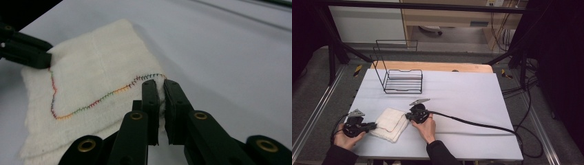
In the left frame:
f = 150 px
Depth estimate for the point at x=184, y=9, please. Approx. 7.0 inches
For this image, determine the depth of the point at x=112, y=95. Approx. 4.9 inches
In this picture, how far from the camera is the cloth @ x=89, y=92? Approx. 5.4 inches
